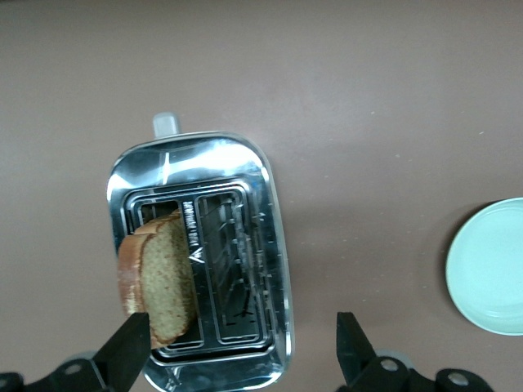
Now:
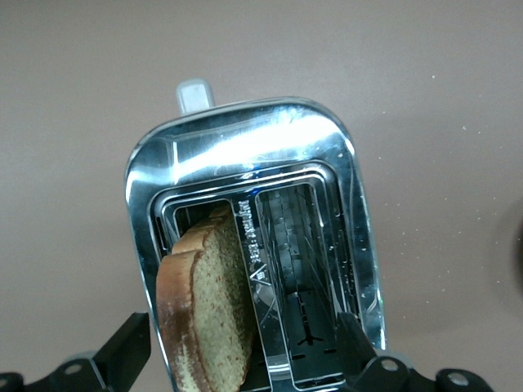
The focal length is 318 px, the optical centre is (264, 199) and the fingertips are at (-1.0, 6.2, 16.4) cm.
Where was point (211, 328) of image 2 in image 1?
[155, 287]
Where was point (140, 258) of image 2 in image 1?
[114, 238]
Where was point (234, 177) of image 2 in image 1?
[181, 185]
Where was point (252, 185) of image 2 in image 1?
[194, 192]
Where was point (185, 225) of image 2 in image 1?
[150, 218]
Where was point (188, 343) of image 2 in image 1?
[135, 291]
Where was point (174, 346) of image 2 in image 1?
[125, 292]
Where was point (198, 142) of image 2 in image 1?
[158, 159]
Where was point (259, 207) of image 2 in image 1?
[198, 207]
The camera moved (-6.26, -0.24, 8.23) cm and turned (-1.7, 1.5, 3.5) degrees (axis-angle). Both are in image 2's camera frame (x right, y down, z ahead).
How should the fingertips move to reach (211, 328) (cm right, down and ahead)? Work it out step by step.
Match in image 1: (155, 287)
Lens distortion: small
With the camera's turn undone = (155, 287) rotated by (1.7, -1.5, -3.5) degrees = (152, 284)
Parallax in x = 152 - 211 = -59 px
Pixels from centre = 152 - 264 = -112 px
Depth = (focal length * move right - pixels from centre * move ahead) / parallax = (318 * (-6.26) - (-112) * 8.23) / (-59) = (-1990.68 - (-921.76)) / (-59) = -1068.92 / (-59) = 18.1 cm
Right of the camera = (x - centre x) * depth / focal length = (211 - 264) * 18.1 / 318 = -3.0 cm
Down from the camera = (y - centre y) * depth / focal length = (328 - 199) * 18.1 / 318 = 7.3 cm
Offset = (right, down, depth) - fingertips = (-3.0, 7.3, 18.1) - (-1.0, 6.2, 16.4) = (-2.0, 1.1, 1.7) cm
Between the fingers? no
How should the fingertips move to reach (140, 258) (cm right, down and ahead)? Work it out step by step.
Match in image 1: (114, 238)
Lens distortion: small
With the camera's turn undone = (114, 238) rotated by (1.7, -1.5, -3.5) degrees = (107, 238)
Parallax in x = 107 - 140 = -33 px
Pixels from centre = 107 - 264 = -157 px
Depth = (focal length * move right - pixels from centre * move ahead) / parallax = (318 * (-6.26) - (-157) * 8.23) / (-33) = (-1990.68 - (-1292.11)) / (-33) = -698.57 / (-33) = 21.2 cm
Right of the camera = (x - centre x) * depth / focal length = (140 - 264) * 21.2 / 318 = -8.3 cm
Down from the camera = (y - centre y) * depth / focal length = (258 - 199) * 21.2 / 318 = 3.9 cm
Offset = (right, down, depth) - fingertips = (-8.3, 3.9, 21.2) - (-1.0, 6.2, 16.4) = (-7.3, -2.3, 4.8) cm
Between the fingers? no
